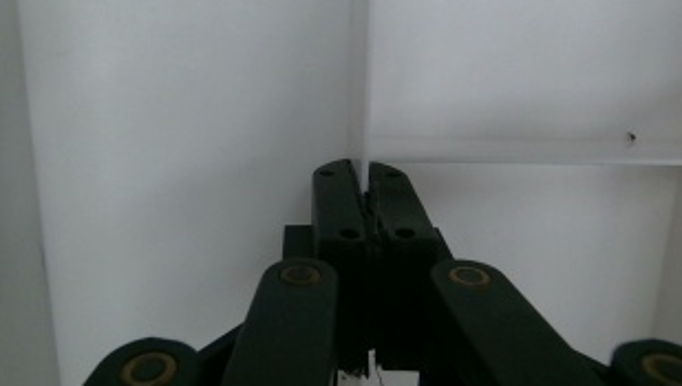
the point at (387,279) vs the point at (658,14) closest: the point at (387,279)
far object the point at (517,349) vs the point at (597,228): the point at (597,228)
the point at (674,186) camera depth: 6.9 inches
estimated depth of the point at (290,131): 6.5 inches
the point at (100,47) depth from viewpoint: 6.1 inches
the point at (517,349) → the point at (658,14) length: 6.1 inches
